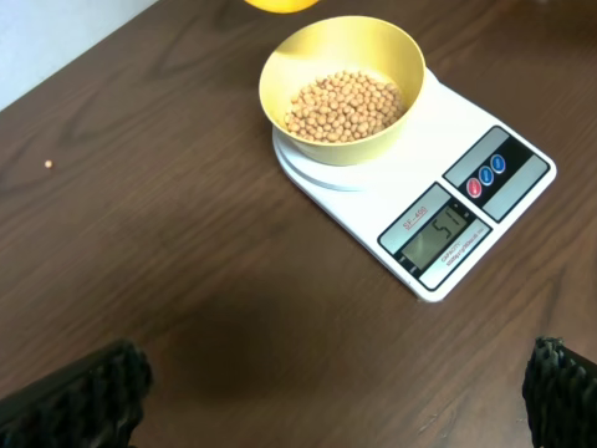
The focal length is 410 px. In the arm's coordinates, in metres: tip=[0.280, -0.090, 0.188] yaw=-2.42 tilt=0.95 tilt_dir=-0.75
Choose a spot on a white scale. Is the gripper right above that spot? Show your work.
White scale: at (427, 203)
Where the gripper would land: (377, 411)
Error right in the picture ≈ 0.043 m
Error up in the picture ≈ 0.141 m
Picture right, in the arm's axes = (cos(yaw), sin(yaw)) = (cos(-2.42), sin(-2.42)) = (-0.751, -0.661)
Picture up, in the arm's axes = (-sin(yaw), cos(yaw)) = (0.661, -0.751)
Move = error right × picture right + error up × picture up = 0.043 × (-0.751, -0.661) + 0.141 × (0.661, -0.751) = (0.061, -0.134) m
Target = tip + move = (0.280, -0.090) + (0.061, -0.134) = (0.341, -0.224) m
Length of the move = √(0.061² + (-0.134)²) = 0.147 m
Lined up (within 0.02 m)? 0.147 ≥ 0.02, so no
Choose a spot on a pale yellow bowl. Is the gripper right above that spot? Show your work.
Pale yellow bowl: at (352, 42)
Where the gripper would land: (377, 411)
Error right in the picture ≈ -0.006 m
Error up in the picture ≈ 0.262 m
Picture right, in the arm's axes = (cos(yaw), sin(yaw)) = (cos(-2.42), sin(-2.42)) = (-0.751, -0.661)
Picture up, in the arm's axes = (-sin(yaw), cos(yaw)) = (0.661, -0.751)
Move = error right × picture right + error up × picture up = -0.006 × (-0.751, -0.661) + 0.262 × (0.661, -0.751) = (0.178, -0.193) m
Target = tip + move = (0.280, -0.090) + (0.178, -0.193) = (0.458, -0.283) m
Length of the move = √(0.178² + (-0.193)²) = 0.263 m
Lined up (within 0.02 m)? 0.263 ≥ 0.02, so no
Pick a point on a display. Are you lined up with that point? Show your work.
Display: at (445, 225)
Where the gripper would land: (377, 411)
Error right in the picture ≈ 0.055 m
Error up in the picture ≈ 0.123 m
Picture right, in the arm's axes = (cos(yaw), sin(yaw)) = (cos(-2.42), sin(-2.42)) = (-0.751, -0.661)
Picture up, in the arm's axes = (-sin(yaw), cos(yaw)) = (0.661, -0.751)
Move = error right × picture right + error up × picture up = 0.055 × (-0.751, -0.661) + 0.123 × (0.661, -0.751) = (0.040, -0.129) m
Target = tip + move = (0.280, -0.090) + (0.040, -0.129) = (0.320, -0.219) m
Length of the move = √(0.040² + (-0.129)²) = 0.135 m
Lined up (within 0.02 m)? 0.135 ≥ 0.02, so no
